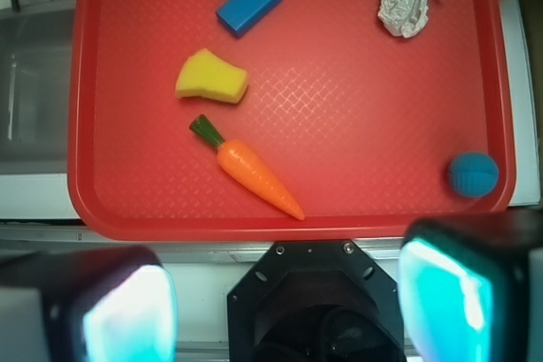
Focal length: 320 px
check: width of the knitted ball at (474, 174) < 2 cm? no
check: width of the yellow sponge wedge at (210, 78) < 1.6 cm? no
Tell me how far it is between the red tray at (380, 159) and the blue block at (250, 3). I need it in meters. Around 0.191 m, point to point.
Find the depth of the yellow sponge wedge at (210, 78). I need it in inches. Roughly 10.5 in from the viewpoint.
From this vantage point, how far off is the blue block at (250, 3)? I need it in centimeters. The depth is 29.1 cm.
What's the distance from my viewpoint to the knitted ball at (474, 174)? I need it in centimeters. That's 25.8 cm.
